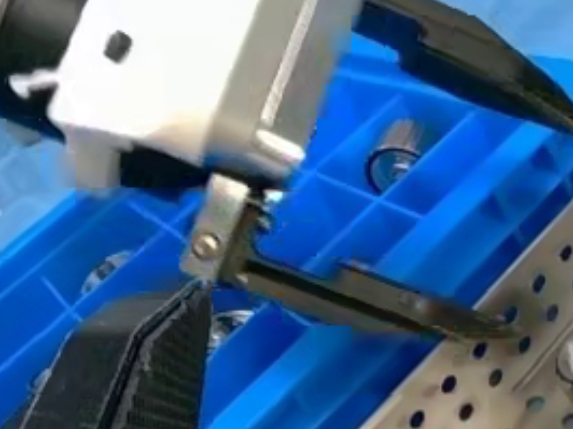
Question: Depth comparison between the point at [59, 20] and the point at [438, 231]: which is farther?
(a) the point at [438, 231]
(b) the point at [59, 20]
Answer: a

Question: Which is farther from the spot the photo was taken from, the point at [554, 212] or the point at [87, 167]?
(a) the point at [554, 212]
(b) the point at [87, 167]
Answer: a

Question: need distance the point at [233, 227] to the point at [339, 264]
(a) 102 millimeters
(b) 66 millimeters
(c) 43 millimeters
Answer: c

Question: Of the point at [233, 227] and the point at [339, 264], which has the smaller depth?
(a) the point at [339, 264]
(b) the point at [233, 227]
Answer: b

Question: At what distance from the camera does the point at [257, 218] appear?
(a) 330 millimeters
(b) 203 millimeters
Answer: b

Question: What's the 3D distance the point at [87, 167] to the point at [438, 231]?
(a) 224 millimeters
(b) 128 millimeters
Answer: b

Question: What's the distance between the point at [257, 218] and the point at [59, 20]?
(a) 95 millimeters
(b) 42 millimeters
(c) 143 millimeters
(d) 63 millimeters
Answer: d

